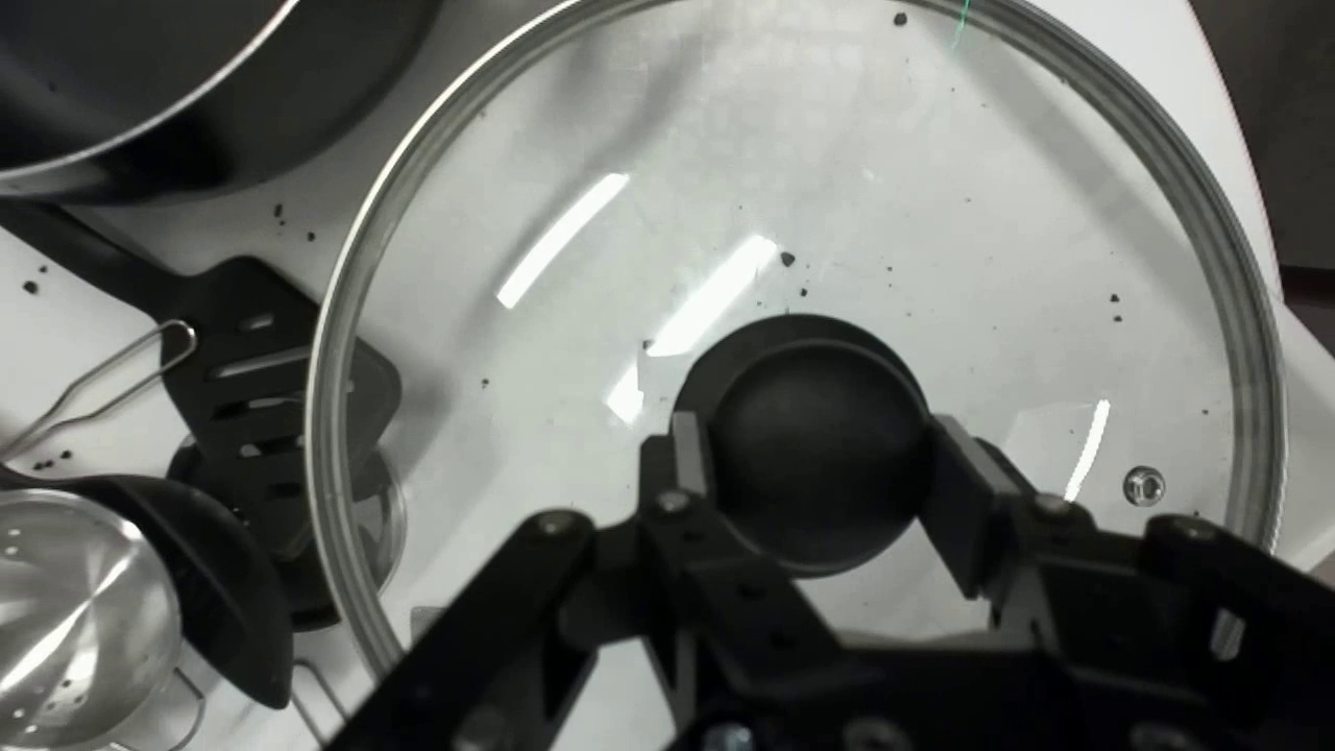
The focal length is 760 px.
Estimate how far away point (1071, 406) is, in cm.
30.1
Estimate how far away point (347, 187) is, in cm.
30.3
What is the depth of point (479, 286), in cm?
30.6
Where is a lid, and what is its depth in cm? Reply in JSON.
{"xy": [697, 168], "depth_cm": 29.8}
